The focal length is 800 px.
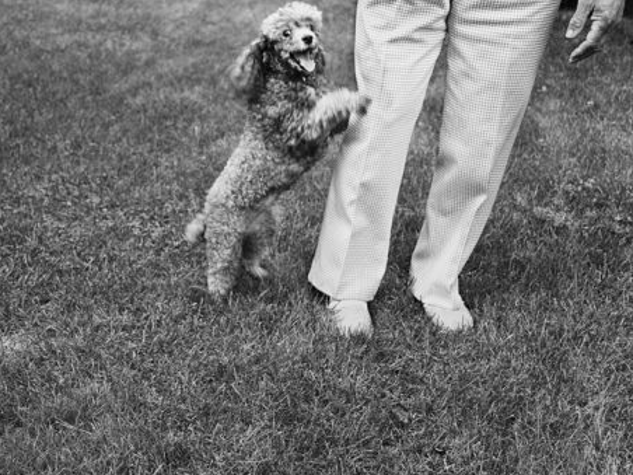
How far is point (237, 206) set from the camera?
3.08 meters

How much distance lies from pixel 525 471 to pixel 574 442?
0.22 m

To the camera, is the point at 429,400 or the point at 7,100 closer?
the point at 429,400

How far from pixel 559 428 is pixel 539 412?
74 millimetres

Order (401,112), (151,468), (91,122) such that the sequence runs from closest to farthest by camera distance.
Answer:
(151,468)
(401,112)
(91,122)

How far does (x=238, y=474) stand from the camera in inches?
90.3

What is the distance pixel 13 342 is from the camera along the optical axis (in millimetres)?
2950

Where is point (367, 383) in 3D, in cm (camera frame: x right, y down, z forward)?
(17, 49, 270)

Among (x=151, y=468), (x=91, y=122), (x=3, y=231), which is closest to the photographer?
(x=151, y=468)

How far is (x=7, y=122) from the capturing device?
5158 mm

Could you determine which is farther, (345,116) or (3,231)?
(3,231)

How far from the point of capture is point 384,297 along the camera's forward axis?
3.25 metres

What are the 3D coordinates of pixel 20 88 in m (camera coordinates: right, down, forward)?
(-2.20, -1.10, 5.81)

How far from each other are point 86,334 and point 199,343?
17.8 inches

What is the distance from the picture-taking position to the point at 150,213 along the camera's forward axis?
4.01m

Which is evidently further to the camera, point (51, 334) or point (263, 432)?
point (51, 334)

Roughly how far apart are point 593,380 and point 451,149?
0.95m

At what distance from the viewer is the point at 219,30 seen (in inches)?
315

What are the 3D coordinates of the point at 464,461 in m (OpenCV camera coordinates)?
(0.44, 0.67, 2.40)

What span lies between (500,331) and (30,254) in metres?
2.09

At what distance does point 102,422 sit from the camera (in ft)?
8.15

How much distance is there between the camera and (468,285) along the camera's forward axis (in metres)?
3.38

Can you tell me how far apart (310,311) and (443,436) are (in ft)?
2.56
